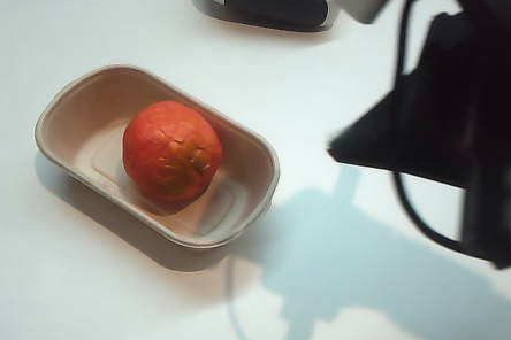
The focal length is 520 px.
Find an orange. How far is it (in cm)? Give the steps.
Position in the image: (173, 146)
Edge pixels: (135, 116), (207, 187)
Span in the image = sqrt((207 - 135)^2 + (187 - 116)^2) = 101 px
Real span ≈ 7.5 cm
Depth = focal length * real span / span in the image = 520 * 7.5 / 101 = 38.6 cm
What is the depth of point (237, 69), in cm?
51.0
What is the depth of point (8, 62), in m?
0.498
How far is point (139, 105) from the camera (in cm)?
45.5
